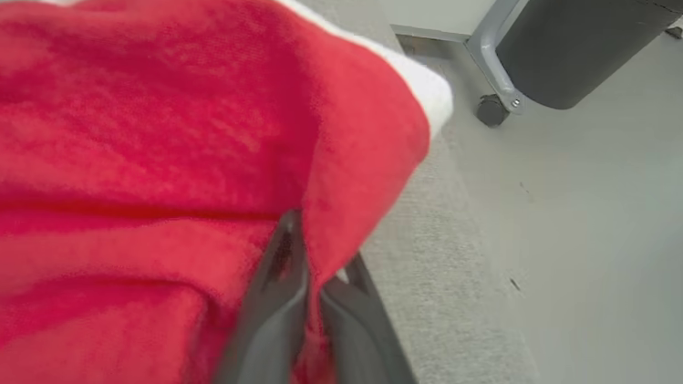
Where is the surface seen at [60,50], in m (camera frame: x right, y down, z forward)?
(-0.070, -0.036, 0.105)

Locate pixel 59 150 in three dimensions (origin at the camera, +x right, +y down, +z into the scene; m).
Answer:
(-0.071, -0.011, 0.107)

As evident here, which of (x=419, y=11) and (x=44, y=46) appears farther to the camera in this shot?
(x=419, y=11)

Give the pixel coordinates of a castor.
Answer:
[491,108]

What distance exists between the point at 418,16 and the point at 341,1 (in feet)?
1.990

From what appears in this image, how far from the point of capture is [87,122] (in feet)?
0.357

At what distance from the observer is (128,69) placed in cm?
10.7

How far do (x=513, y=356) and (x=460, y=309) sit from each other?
0.085ft

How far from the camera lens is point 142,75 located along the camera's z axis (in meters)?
0.107

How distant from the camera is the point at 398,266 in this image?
187 mm

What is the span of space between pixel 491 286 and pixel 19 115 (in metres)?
0.182

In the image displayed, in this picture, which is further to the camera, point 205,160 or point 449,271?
point 449,271

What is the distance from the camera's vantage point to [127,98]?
0.109 meters

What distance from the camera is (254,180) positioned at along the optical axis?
0.364 feet

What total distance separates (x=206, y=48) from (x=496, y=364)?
0.153 m

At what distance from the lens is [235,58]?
0.105m

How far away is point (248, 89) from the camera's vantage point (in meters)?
0.107

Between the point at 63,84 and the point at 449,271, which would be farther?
the point at 449,271
